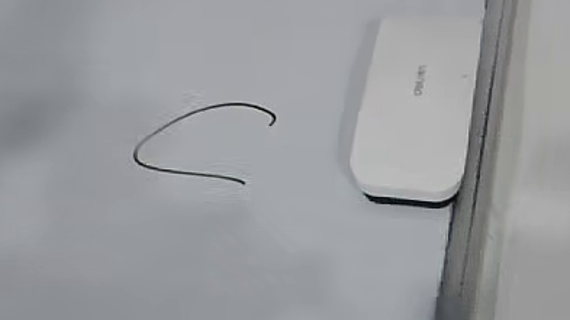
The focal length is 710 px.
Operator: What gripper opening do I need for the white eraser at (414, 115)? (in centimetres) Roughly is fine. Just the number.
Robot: 6
